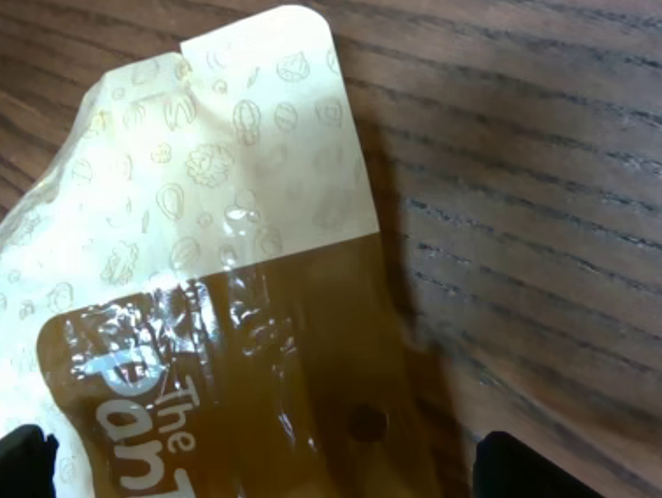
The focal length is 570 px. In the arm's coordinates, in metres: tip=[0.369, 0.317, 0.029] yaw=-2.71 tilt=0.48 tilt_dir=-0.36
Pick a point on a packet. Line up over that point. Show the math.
Packet: pixel (169, 325)
Going straight down, the gripper lands at: (290, 443)
Offset right in the image: about -0.020 m
Offset up in the image: about 0.020 m
Image right, in the arm's axes = (cos(yaw), sin(yaw)) = (cos(-2.71), sin(-2.71)) = (-0.908, -0.418)
Image up, in the arm's axes = (-sin(yaw), cos(yaw)) = (0.418, -0.908)
Move = offset right * image right + offset up * image up = -0.020 * (-0.908, -0.418) + 0.020 * (0.418, -0.908) = (0.027, -0.010) m
Goal = tip + move = (0.369, 0.317) + (0.027, -0.010) = (0.396, 0.307) m
Distance to move = sqrt(0.027^2 + (-0.010)^2) = 0.029 m
Lined up already (within 0.02 m)? 0.029 >= 0.02, so no
